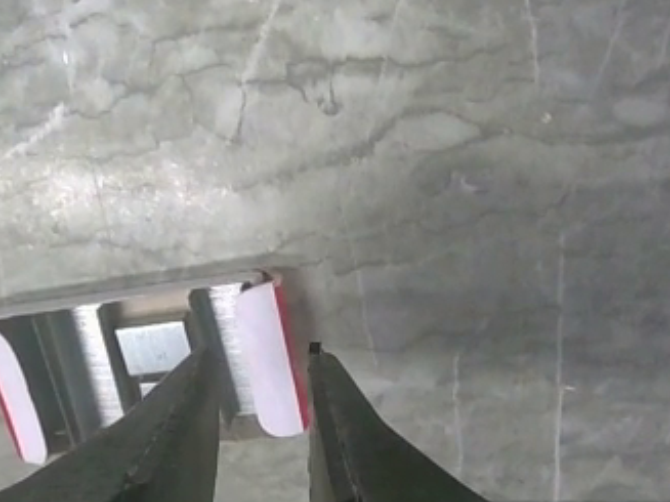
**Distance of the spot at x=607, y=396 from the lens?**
about 7.2 in

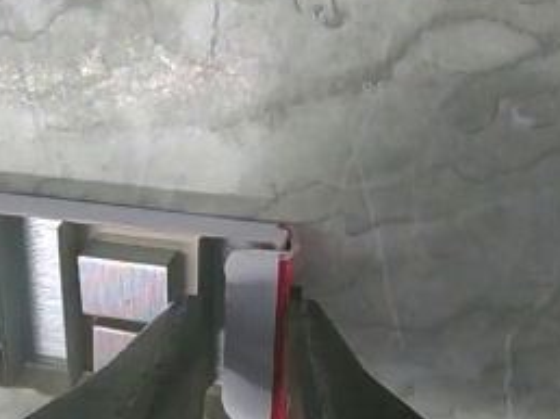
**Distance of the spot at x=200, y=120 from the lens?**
about 5.5 in

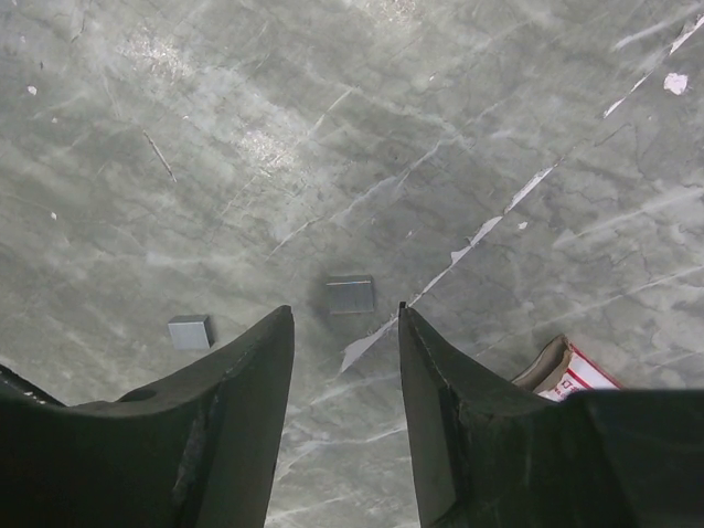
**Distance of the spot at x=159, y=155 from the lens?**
about 6.0 in

